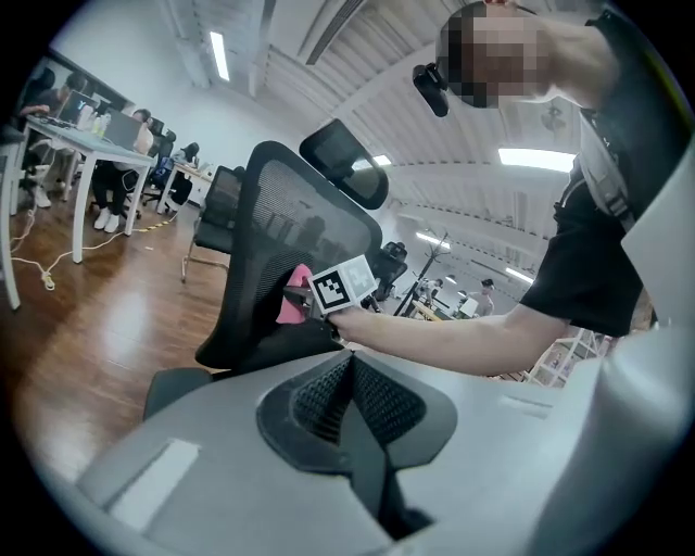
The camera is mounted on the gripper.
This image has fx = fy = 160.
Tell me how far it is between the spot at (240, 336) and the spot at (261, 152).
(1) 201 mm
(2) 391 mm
(2)
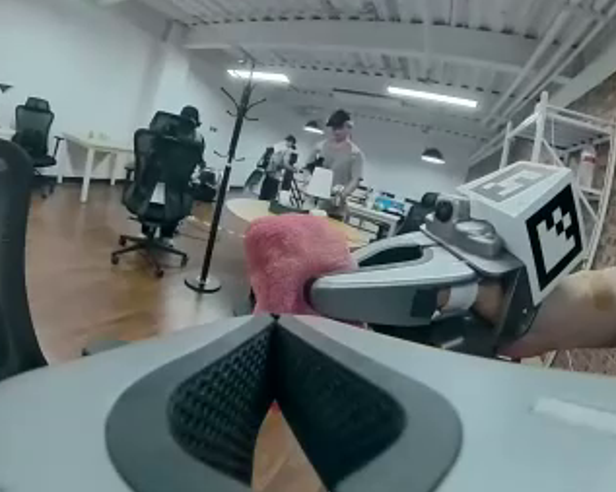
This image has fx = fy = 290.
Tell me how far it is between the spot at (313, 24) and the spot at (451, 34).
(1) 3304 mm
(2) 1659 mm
(2)
